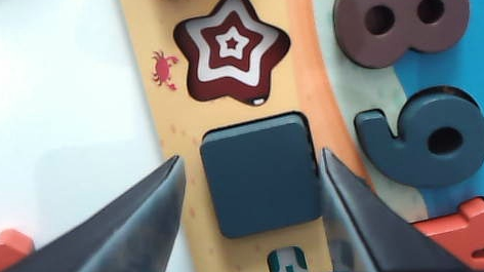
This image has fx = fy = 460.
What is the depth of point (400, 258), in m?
0.067
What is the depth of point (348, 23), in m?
0.133
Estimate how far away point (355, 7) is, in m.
0.132
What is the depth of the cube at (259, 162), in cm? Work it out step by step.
True size ≈ 3.3 cm
Edge pixels: (250, 121), (274, 229)
Size in the image = √((274 − 250)² + (229 − 121)²) = 111 px
Distance from the camera = focal length × true size ÷ size in the image = 460 × 3.3 ÷ 111 = 13.7 cm
